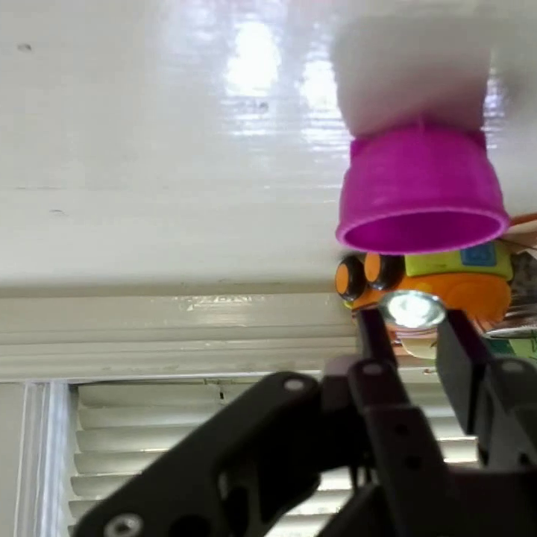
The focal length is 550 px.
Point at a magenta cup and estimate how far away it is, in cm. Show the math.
Location: (422, 200)
Endpoints: (341, 195), (498, 183)
Size in pixels = √((498 - 341)² + (195 - 183)²) = 157 px
True size ≈ 5.0 cm
Distance from the camera = focal length · true size / size in pixels = 550 · 5.0 / 157 = 17.5 cm
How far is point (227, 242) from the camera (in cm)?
32.3
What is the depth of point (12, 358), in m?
0.450
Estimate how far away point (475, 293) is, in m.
0.311
